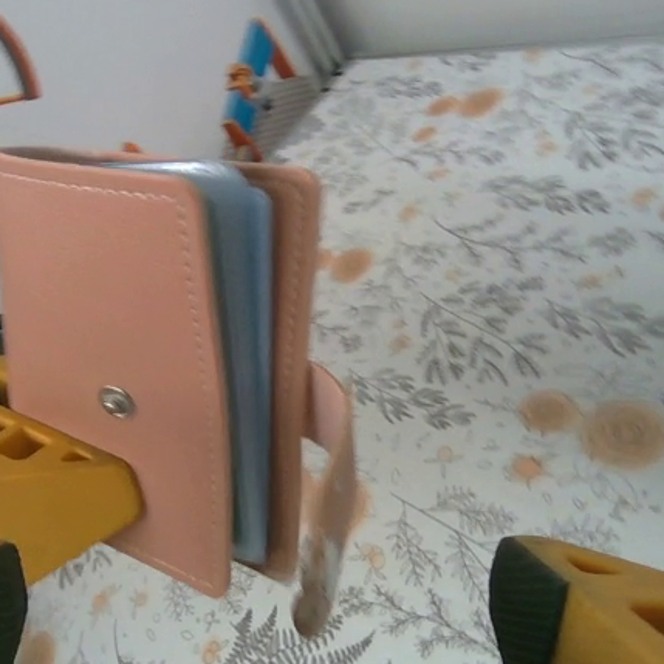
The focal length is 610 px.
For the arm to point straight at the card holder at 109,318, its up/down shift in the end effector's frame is 0.8 inches up.
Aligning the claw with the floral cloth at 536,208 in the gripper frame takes 8.3 inches right and 1.4 inches down.
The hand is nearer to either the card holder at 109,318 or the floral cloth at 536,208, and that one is the card holder.
